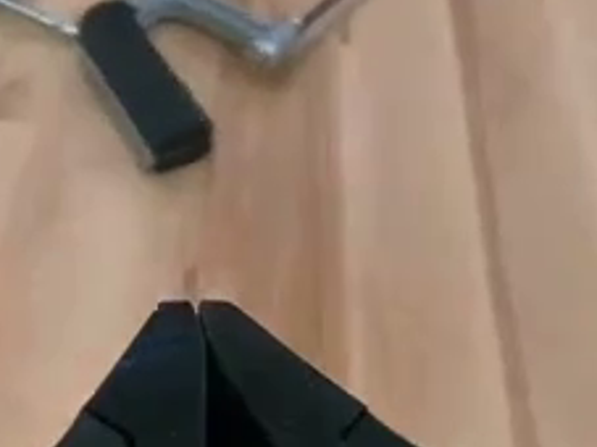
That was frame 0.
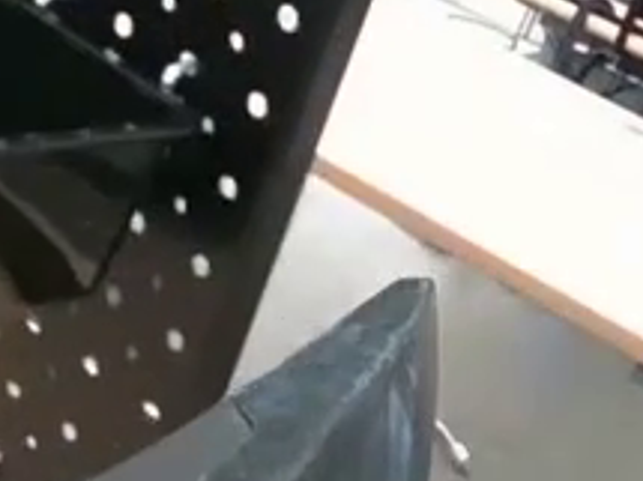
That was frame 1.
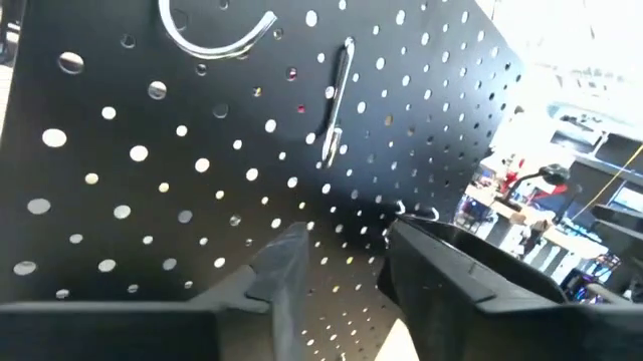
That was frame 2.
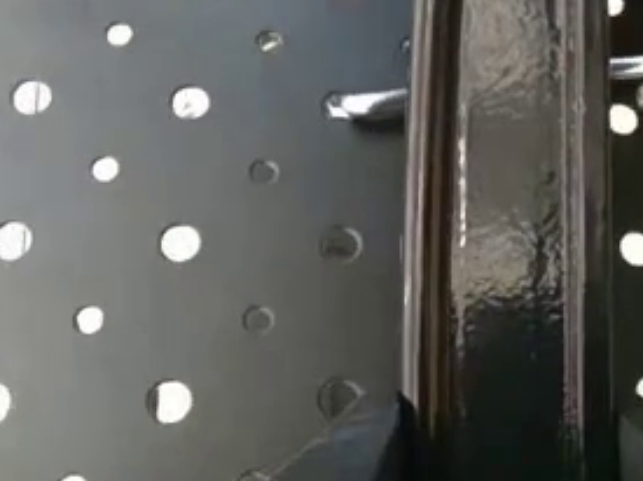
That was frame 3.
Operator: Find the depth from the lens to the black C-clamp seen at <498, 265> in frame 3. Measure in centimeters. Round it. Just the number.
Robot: 10
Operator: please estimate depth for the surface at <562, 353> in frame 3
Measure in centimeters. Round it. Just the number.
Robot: 10
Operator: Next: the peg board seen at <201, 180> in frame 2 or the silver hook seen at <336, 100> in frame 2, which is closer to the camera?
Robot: peg board
